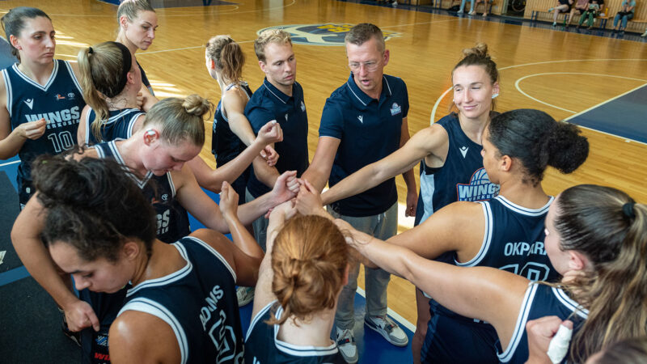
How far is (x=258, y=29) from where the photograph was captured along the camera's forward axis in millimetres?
14242

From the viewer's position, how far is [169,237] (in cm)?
221

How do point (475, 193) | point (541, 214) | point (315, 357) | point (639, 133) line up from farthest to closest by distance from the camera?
1. point (639, 133)
2. point (475, 193)
3. point (541, 214)
4. point (315, 357)

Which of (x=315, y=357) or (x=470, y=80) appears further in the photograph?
(x=470, y=80)

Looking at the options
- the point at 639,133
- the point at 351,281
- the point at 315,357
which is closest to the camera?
the point at 315,357

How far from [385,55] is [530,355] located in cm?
215

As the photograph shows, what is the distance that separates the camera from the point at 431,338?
2008 mm

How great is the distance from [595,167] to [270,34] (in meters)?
4.88

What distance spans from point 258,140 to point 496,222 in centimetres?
141

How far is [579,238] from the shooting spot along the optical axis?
4.41 feet

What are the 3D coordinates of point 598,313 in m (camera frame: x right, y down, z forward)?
(0.80, 0.38, 1.22)

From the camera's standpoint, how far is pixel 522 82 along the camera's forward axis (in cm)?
916

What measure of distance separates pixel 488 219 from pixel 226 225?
4.28 feet

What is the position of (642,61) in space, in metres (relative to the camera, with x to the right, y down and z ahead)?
(8.47, -3.19, 11.16)

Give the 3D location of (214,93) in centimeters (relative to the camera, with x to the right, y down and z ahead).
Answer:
(-202, -165, 782)

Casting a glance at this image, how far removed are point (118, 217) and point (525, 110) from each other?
1675mm

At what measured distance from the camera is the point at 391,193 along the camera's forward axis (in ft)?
9.89

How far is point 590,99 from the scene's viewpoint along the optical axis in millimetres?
8273

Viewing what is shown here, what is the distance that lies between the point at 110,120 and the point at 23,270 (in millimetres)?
2110

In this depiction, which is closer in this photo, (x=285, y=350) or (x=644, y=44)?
(x=285, y=350)

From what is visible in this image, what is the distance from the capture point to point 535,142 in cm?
180

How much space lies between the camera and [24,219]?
1783 mm

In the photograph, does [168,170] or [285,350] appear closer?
[285,350]
